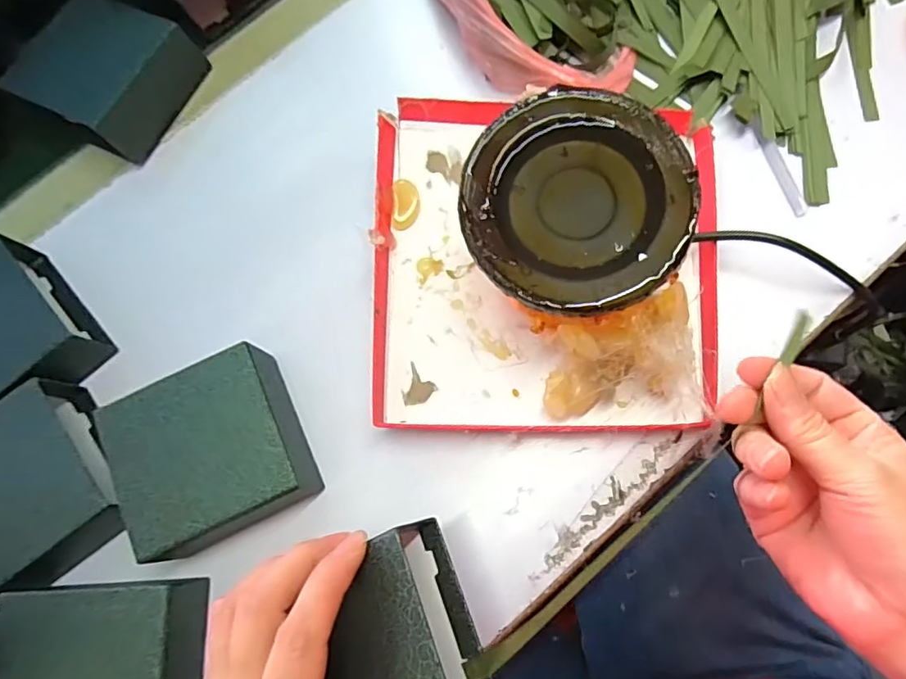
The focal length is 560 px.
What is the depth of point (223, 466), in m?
0.295
